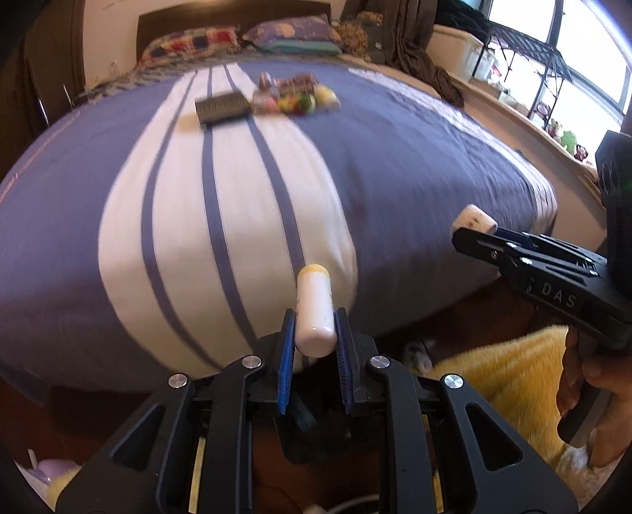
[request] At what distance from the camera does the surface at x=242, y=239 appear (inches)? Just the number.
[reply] 6.5
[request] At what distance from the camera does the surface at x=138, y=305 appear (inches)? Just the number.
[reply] 5.8
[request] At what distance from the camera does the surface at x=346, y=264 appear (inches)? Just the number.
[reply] 7.6
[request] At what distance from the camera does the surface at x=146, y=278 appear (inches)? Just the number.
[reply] 5.7
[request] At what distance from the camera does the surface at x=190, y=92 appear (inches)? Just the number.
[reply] 15.1
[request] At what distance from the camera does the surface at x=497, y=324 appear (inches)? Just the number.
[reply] 27.3
